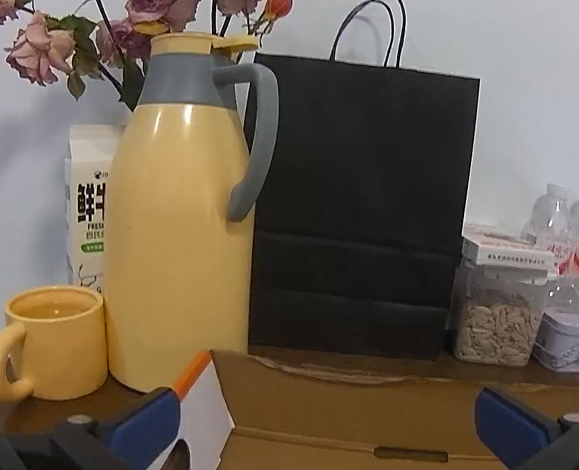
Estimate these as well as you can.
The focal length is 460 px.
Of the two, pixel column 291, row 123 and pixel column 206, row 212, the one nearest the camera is pixel column 206, row 212.
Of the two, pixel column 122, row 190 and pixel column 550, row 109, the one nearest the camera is pixel column 122, row 190.
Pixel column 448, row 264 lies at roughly 50 cm from the camera.
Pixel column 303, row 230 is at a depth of 51 cm.
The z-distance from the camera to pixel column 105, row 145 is 46 cm.
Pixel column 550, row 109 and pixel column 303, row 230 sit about 40 cm from each other.
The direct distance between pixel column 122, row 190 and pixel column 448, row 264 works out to 35 cm.
